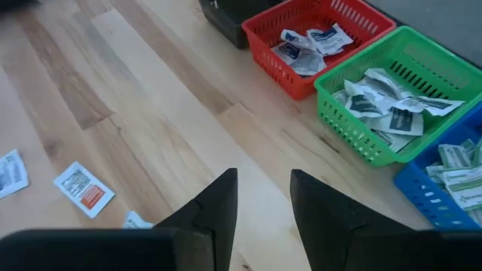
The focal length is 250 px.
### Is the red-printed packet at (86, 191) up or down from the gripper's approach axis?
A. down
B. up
A

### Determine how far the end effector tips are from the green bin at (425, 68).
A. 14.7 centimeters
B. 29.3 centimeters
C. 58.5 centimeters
B

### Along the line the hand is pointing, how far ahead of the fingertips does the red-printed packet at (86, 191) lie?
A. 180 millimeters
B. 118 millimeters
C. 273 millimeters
B

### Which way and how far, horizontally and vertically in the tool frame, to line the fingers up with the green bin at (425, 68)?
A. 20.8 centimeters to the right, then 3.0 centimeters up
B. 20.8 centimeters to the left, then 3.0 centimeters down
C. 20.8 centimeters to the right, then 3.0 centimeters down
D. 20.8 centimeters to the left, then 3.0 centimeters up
A

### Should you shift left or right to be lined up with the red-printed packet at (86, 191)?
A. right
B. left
B

